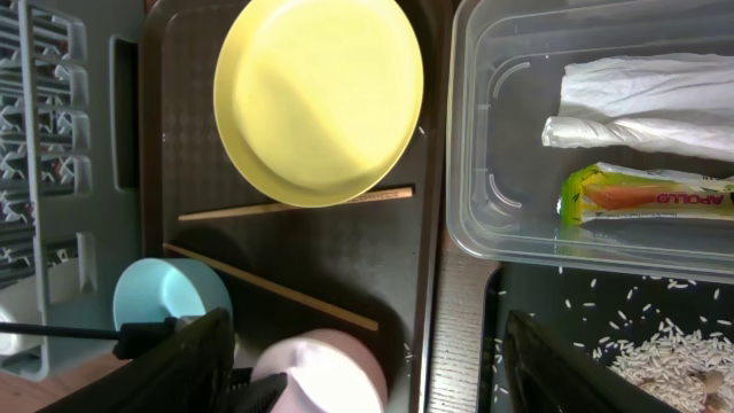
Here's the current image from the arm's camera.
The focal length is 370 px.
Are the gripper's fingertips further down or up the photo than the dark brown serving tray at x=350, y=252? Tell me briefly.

The gripper's fingertips are further down in the photo.

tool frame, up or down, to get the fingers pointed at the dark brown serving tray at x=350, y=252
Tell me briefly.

Go down.

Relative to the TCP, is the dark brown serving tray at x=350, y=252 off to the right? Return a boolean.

False

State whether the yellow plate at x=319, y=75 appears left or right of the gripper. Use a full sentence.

To grasp the yellow plate at x=319, y=75, the jaws have to slide left.

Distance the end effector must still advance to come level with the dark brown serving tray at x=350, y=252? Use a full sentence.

The axial distance from the jaws to the dark brown serving tray at x=350, y=252 is 7.9in.

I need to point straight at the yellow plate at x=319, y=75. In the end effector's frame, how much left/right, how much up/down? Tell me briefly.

Go 1.5in to the left and 1.6in up.

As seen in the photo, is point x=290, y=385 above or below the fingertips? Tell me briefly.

In the photo, point x=290, y=385 is below the fingertips.

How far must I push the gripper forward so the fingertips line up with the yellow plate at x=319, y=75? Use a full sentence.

Measured along the approach axis, the fingertips are short of the yellow plate at x=319, y=75 by 10.0in.

